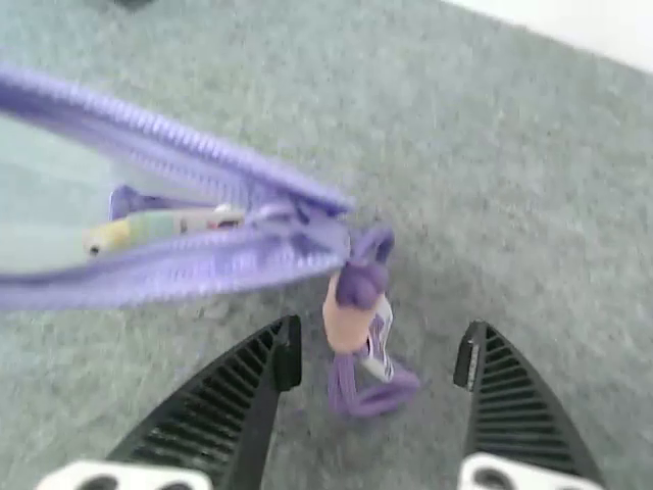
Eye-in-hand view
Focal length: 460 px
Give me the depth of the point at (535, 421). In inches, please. About 3.5in.
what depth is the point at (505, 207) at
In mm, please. I'd estimate 288mm.
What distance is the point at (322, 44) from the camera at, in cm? That's 37.2cm.
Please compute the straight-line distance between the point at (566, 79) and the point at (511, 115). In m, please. Just about 0.058m.
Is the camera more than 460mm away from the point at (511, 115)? Nope
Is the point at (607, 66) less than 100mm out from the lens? Nope
